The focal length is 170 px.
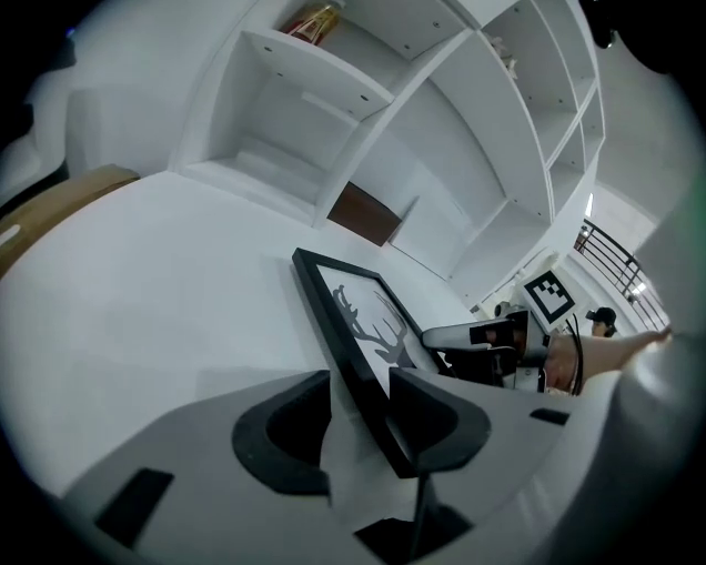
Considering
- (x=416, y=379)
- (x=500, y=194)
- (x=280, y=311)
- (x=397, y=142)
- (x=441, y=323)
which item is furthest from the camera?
(x=500, y=194)

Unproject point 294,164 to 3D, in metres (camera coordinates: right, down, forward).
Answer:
(-0.160, -0.322, 0.391)

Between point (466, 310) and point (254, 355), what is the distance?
0.754 m

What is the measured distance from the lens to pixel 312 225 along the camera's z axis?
291 millimetres

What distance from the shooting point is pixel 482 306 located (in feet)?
3.538

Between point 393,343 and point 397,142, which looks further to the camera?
point 397,142

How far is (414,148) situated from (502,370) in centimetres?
59.1

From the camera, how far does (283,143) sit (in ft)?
1.159

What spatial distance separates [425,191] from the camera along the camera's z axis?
0.521 m

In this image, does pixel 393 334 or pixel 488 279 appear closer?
pixel 393 334

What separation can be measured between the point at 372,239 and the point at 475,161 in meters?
0.521

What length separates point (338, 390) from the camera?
11.0cm

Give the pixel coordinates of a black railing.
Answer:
(615, 252)

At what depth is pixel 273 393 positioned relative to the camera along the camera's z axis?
0.063 metres

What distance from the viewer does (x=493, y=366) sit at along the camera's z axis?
15.3 cm

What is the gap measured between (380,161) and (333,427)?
1.927 feet

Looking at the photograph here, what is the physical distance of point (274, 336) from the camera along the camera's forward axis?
0.112 m

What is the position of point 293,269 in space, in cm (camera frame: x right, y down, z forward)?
(-6.5, -1.5, 17.9)
